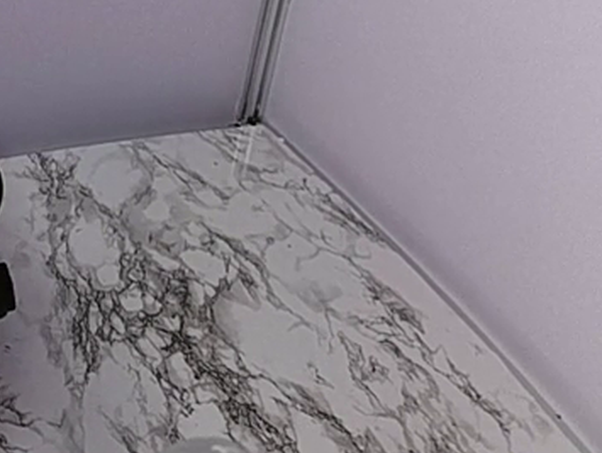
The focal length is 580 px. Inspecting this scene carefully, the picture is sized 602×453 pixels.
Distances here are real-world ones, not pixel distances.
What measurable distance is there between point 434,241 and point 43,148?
1.785 ft

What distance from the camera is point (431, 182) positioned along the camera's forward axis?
70.2 cm

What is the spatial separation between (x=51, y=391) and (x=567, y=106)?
547 millimetres

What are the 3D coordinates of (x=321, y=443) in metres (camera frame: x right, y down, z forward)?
(0.021, 0.181, 0.469)

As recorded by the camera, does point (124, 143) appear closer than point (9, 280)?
No

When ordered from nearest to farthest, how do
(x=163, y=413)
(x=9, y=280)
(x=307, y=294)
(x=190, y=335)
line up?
(x=9, y=280) → (x=163, y=413) → (x=190, y=335) → (x=307, y=294)

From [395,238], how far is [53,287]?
0.425 meters

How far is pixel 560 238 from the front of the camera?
572 millimetres

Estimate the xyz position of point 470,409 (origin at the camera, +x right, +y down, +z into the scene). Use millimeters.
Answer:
(172, 176, 545)

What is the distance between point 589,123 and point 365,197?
0.340 metres

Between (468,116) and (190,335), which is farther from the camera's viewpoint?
(468,116)

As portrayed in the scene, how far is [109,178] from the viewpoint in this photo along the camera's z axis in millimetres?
690

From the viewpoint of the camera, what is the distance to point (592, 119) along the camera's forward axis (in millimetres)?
523

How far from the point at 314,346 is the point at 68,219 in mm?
301

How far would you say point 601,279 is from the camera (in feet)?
1.767

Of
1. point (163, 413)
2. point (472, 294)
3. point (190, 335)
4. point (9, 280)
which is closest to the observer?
point (9, 280)

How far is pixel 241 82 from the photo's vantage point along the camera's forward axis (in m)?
0.925

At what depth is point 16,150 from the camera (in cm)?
73.8

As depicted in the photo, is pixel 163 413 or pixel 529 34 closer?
pixel 163 413

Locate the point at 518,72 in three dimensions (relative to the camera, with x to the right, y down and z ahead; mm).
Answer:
(232, -162, 579)

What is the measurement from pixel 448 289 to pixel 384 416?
23.0 cm

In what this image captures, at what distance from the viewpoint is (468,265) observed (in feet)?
2.206

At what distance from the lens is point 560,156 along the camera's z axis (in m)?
0.559
